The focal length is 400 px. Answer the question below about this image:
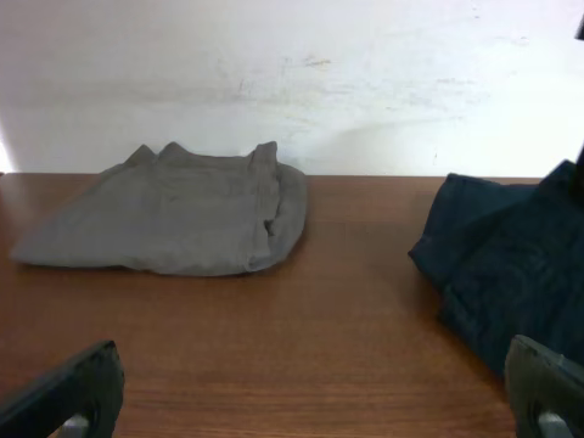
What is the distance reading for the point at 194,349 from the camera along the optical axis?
32.5 centimetres

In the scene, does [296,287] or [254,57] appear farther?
[254,57]

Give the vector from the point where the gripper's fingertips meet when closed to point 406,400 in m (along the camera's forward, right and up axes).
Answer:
(0.178, 0.076, -0.095)

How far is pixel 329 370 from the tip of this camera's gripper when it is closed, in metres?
0.221

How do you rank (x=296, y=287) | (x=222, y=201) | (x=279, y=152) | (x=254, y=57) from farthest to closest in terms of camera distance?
(x=279, y=152) > (x=254, y=57) > (x=222, y=201) > (x=296, y=287)

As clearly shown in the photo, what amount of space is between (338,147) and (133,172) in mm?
304

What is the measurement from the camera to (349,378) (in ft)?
0.957

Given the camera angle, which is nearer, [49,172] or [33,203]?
[33,203]

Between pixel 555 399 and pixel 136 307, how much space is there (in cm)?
36.0

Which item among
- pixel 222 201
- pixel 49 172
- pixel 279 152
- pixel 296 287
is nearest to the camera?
pixel 296 287

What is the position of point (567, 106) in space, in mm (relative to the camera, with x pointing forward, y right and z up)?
(542, 399, 163)

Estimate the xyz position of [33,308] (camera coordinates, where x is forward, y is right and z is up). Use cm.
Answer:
(37.8, -23.8, -8.3)

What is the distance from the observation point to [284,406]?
0.275m

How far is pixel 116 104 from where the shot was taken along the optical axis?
0.610 meters

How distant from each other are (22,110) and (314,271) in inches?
21.16

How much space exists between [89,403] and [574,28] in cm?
65.2

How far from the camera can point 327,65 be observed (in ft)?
1.807

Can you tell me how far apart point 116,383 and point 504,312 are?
281mm

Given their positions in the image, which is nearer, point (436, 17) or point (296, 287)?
point (296, 287)

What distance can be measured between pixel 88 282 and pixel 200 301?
122 millimetres

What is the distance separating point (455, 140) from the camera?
1.914ft

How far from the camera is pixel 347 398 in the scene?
278 mm

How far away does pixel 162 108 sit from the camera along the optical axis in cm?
60.7

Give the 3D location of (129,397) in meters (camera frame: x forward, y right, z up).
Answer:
(0.288, -0.116, -0.127)

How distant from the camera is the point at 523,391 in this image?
84mm

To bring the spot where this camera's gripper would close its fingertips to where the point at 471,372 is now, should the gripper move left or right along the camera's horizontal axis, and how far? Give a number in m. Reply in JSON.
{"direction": "right", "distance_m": 0.131}

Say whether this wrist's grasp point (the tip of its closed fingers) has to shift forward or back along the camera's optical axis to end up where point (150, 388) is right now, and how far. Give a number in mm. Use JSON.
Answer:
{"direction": "forward", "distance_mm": 199}
